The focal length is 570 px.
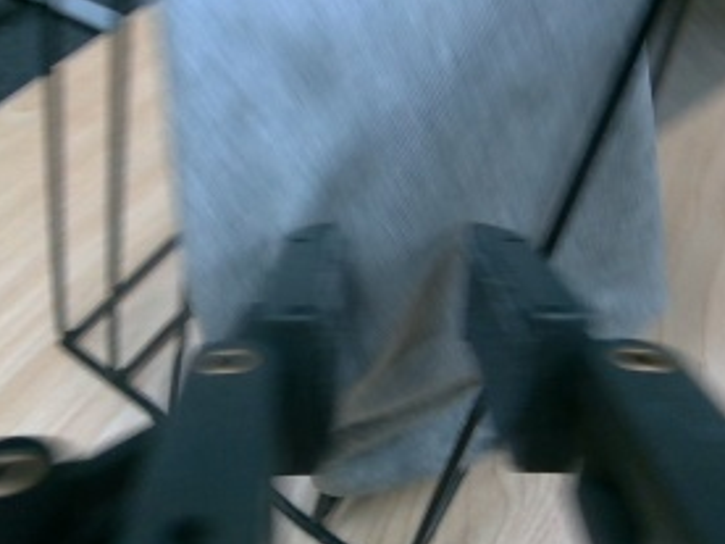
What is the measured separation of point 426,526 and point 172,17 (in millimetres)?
166

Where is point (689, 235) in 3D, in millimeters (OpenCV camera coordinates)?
(149, -17, 258)

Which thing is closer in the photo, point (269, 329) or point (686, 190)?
point (269, 329)

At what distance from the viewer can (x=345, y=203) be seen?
0.401 ft

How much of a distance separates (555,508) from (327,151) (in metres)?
0.146

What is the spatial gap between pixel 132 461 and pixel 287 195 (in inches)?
2.58

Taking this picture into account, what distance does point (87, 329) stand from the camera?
0.771 feet

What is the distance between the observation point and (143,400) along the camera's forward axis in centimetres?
21.5

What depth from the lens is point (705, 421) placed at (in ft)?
0.203

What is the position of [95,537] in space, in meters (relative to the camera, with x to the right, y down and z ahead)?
(-0.031, 0.031, 0.065)

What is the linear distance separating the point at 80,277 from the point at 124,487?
20.8cm

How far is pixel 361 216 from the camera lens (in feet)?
0.412

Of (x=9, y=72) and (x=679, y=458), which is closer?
(x=679, y=458)

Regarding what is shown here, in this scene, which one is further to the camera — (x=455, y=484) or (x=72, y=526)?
(x=455, y=484)

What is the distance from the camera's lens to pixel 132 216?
10.64 inches

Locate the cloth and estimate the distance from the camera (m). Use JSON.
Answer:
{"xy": [397, 111], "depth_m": 0.124}

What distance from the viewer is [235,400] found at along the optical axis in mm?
68

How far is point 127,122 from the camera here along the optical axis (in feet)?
1.016

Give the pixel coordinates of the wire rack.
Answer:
[594,135]
